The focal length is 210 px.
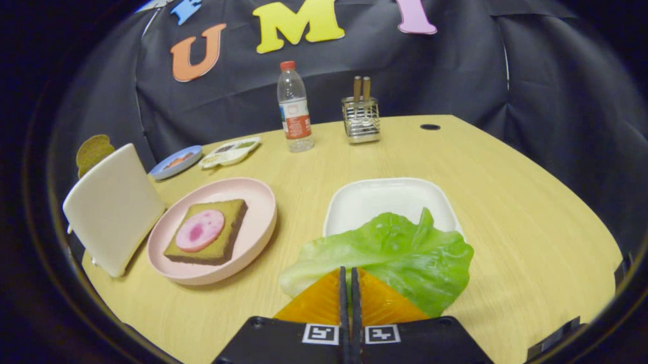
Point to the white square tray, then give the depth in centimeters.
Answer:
[360,197], 26.9 centimeters

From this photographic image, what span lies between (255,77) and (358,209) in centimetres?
76.7

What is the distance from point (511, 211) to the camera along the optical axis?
7.09 inches

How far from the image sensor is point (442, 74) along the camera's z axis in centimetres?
61.5

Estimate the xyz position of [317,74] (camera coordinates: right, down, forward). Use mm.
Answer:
(-44, -473, 689)

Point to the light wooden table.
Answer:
(530, 229)

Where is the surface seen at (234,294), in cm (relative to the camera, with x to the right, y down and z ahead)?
(-9.4, 12.4, 15.7)

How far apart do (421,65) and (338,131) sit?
0.49 metres

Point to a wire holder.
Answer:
(361, 117)

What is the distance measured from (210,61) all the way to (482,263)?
3.570 ft

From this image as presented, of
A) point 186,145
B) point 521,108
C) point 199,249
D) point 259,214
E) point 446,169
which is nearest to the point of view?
point 199,249

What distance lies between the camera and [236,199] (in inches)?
11.11

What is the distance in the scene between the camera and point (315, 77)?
2.283 feet

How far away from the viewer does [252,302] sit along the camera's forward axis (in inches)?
5.83

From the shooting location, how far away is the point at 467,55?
0.52 metres

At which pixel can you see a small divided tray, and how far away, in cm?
[230, 153], 50.3 cm

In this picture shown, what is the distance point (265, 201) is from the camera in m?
0.28

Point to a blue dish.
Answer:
[176, 161]

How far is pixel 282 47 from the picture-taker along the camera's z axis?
2.091ft

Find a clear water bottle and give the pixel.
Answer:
(294,111)

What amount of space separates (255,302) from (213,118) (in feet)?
2.88

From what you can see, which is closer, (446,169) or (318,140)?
(446,169)

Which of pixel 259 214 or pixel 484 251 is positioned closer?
pixel 484 251
